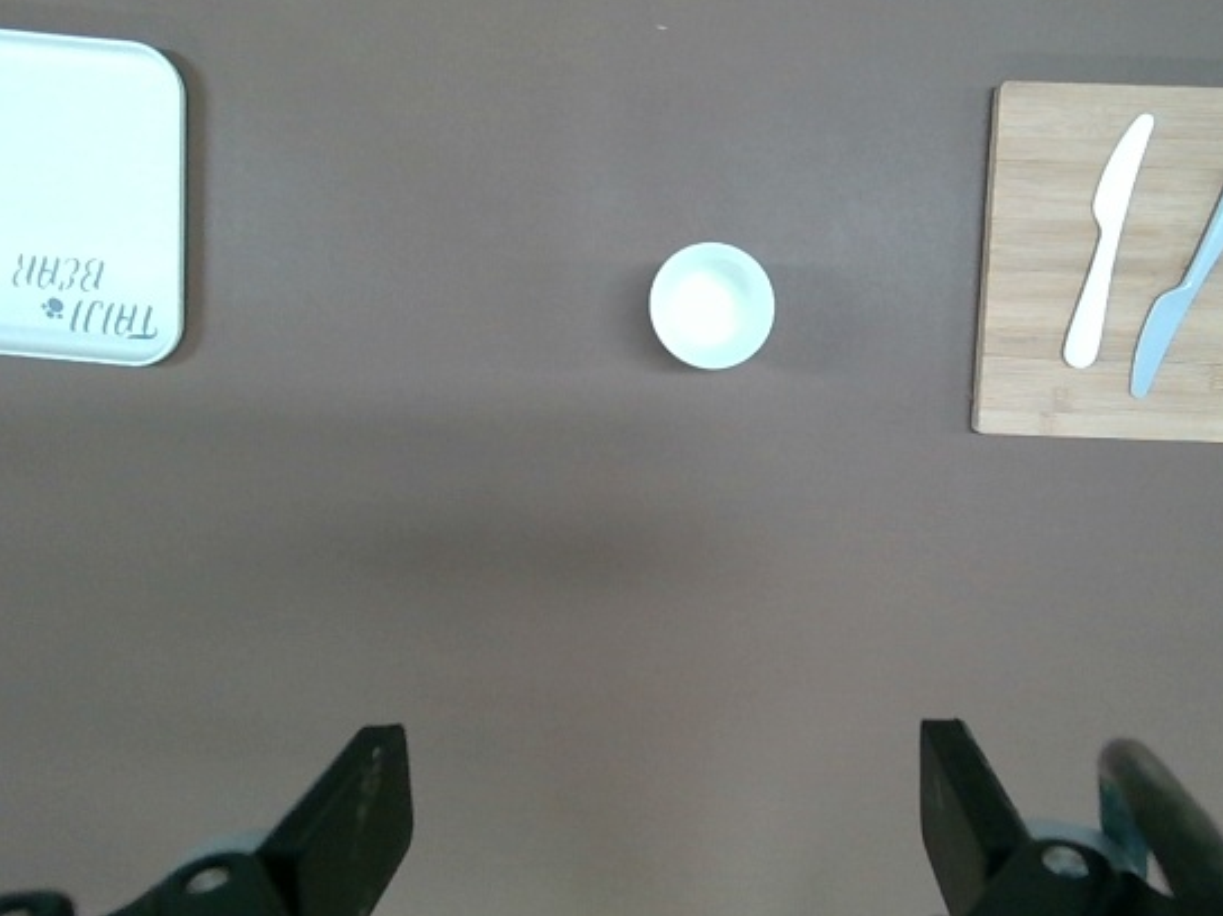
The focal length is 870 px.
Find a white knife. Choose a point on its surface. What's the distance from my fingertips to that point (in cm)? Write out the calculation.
Where the fingertips would meet: pixel (663, 735), depth ≈ 16.4 cm
White knife: pixel (1116, 185), depth ≈ 58.1 cm
Forward = object depth - fingertip depth = 58.1 - 16.4 = 41.7 cm
Right of the fingertips ≈ 27.7 cm
Down from the fingertips ≈ -21.7 cm
Straight-line distance = √(forward² + right² + down²) = √(41.7² + 27.7² + (-21.7)²) = 54.6 cm
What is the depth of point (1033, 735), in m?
0.65
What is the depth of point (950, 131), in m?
0.59
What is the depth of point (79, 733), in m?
0.66
